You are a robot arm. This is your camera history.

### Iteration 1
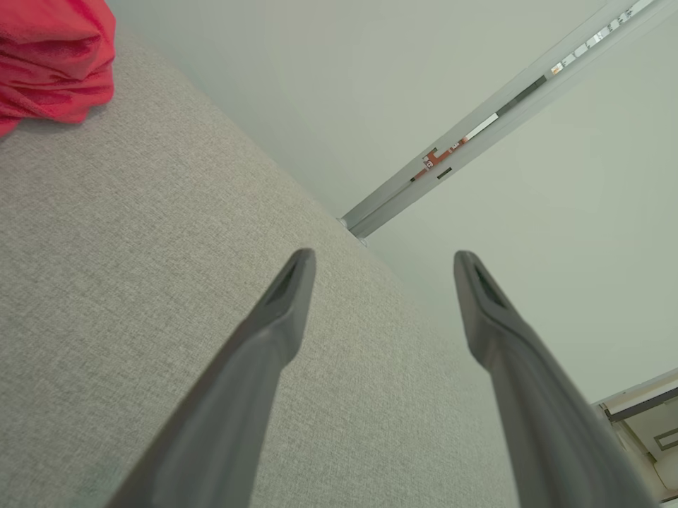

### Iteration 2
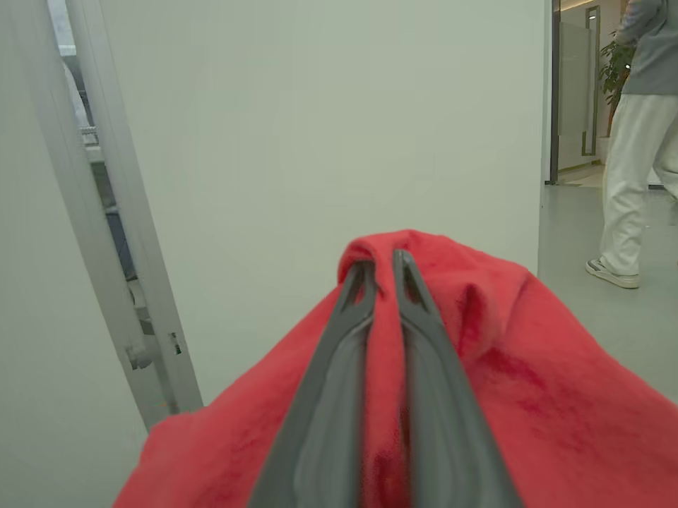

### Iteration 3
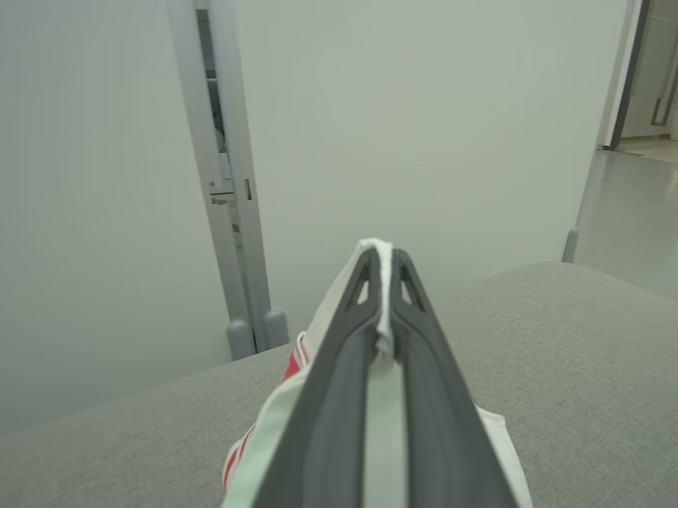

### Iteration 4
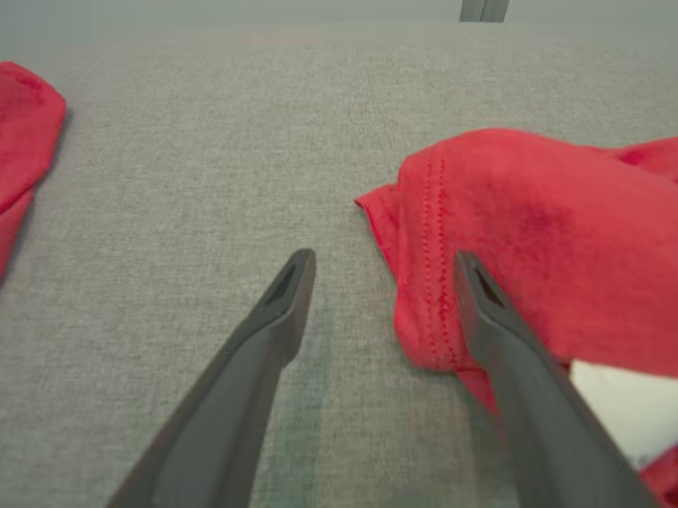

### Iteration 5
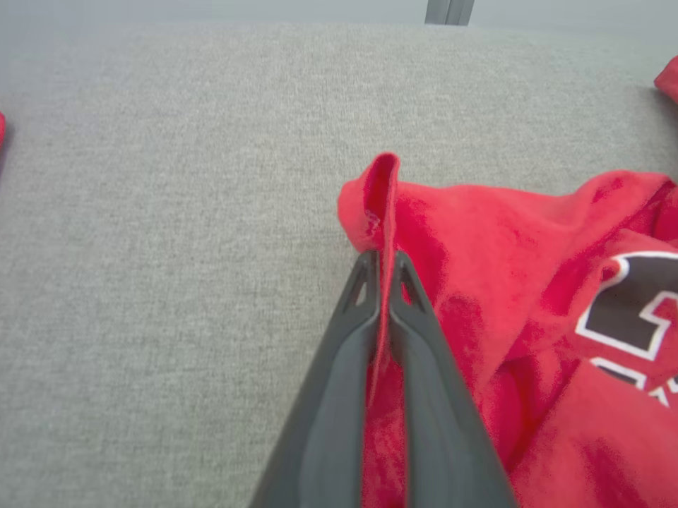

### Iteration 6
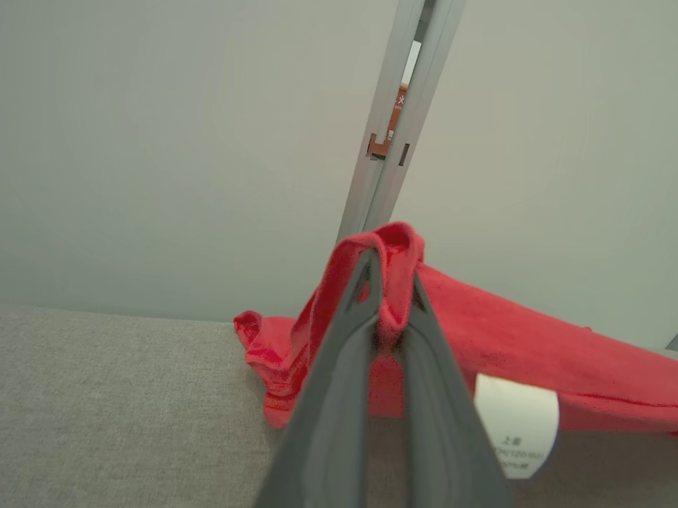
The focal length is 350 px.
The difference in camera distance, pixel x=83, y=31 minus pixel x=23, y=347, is 15.3 cm.
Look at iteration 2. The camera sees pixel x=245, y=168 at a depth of 51.9 cm.
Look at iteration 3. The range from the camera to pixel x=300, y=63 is 53.5 cm.
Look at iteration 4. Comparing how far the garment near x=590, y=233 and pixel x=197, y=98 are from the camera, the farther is pixel x=197, y=98.
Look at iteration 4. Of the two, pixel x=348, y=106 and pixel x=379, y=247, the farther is pixel x=348, y=106.
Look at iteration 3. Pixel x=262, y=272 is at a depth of 64.8 cm.
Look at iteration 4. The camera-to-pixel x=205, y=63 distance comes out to 23.9 cm.
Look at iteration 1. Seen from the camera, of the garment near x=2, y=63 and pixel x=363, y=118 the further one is pixel x=363, y=118.
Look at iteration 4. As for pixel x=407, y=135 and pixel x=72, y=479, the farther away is pixel x=407, y=135.
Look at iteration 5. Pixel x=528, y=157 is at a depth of 18.4 cm.
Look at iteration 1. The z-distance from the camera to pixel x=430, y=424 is 34.5 cm.
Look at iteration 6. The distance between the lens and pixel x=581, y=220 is 60.8 cm.
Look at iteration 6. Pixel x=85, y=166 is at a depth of 46.2 cm.
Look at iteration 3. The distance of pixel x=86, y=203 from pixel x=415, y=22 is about 59.9 cm.
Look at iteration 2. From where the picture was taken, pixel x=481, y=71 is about 73.0 cm away.
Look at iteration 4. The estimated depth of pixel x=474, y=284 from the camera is 8.6 cm.
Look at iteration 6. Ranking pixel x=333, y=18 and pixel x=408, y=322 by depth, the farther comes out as pixel x=333, y=18.
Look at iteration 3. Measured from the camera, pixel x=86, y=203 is 49.8 cm away.
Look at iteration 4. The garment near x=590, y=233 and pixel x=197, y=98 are 21.7 cm apart.
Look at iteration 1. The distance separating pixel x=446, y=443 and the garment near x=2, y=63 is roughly 44.3 cm.
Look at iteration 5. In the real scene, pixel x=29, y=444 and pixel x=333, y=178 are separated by 15.6 cm, point to point.
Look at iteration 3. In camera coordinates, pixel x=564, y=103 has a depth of 79.7 cm.
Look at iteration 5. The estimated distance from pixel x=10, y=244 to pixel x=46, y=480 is 10.4 cm.
